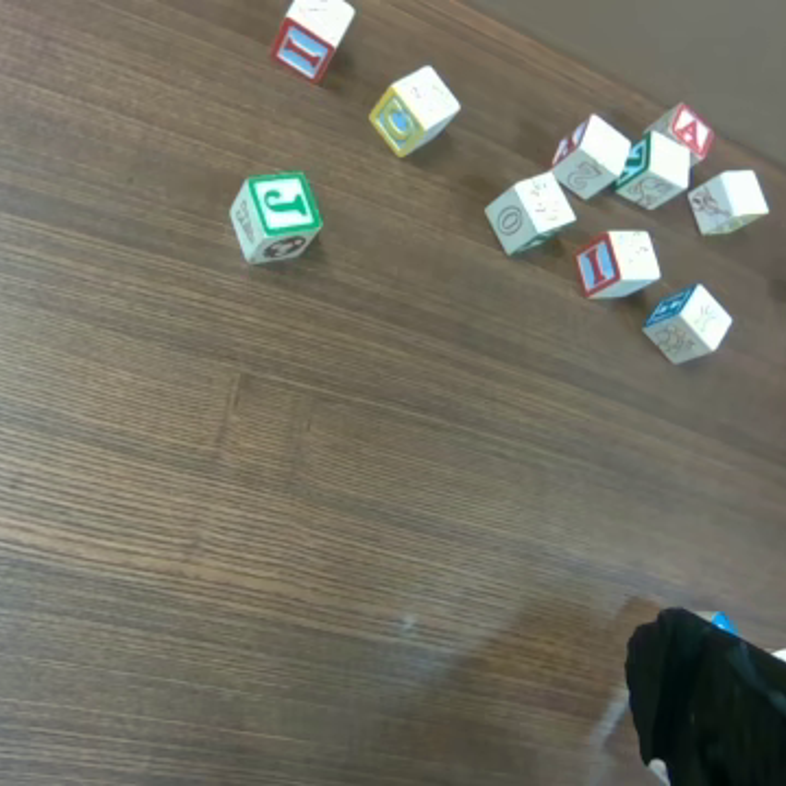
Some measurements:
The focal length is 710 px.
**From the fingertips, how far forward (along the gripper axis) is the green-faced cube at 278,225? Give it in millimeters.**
Roughly 247 millimeters.

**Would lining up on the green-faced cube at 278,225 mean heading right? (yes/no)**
No.

